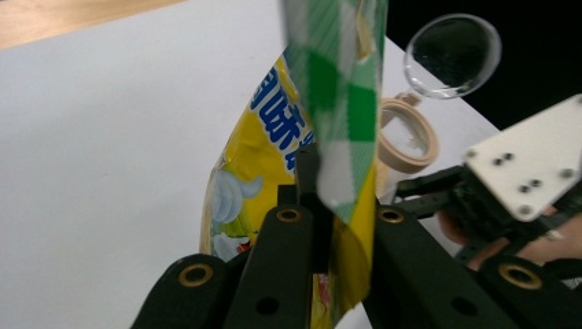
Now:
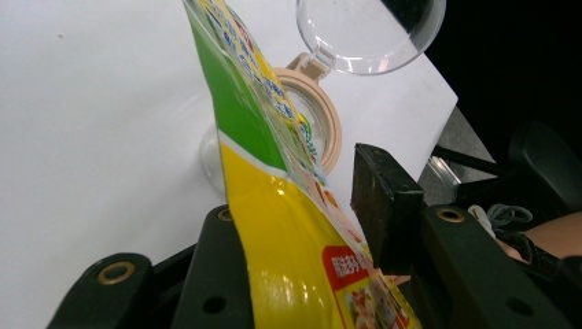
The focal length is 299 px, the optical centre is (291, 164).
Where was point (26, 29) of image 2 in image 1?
[226, 91]
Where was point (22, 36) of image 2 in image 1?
[224, 95]
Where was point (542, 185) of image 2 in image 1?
out of view
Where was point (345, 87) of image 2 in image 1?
hidden
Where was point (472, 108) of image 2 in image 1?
hidden
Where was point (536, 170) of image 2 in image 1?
out of view
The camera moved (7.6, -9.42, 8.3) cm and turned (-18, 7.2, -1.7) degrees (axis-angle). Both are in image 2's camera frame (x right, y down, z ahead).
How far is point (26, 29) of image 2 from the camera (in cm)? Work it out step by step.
Same point in image 1: (226, 91)
Lens distortion: small
Corrected for the turn = (226, 91) rotated by (18, -7.2, 1.7) degrees = (176, -30)
Disparity in x = 176 - 26 = 150 px
Pixels from centre = 176 - 291 = -115 px
Depth = (focal length × move right - pixels from centre × move ahead) / disparity = (299 × 7.6 - (-115) × 8.3) / 150 = (2272.4 - (-954.5)) / 150 = 3226.9 / 150 = 21.5 cm
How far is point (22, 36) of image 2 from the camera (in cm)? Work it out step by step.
Same point in image 1: (224, 95)
Lens distortion: small
Corrected for the turn = (224, 95) rotated by (18, -7.2, 1.7) degrees = (174, -24)
Disparity in x = 174 - 22 = 152 px
Pixels from centre = 174 - 291 = -117 px
Depth = (focal length × move right - pixels from centre × move ahead) / disparity = (299 × 7.6 - (-117) × 8.3) / 152 = (2272.4 - (-971.1)) / 152 = 3243.5 / 152 = 21.3 cm
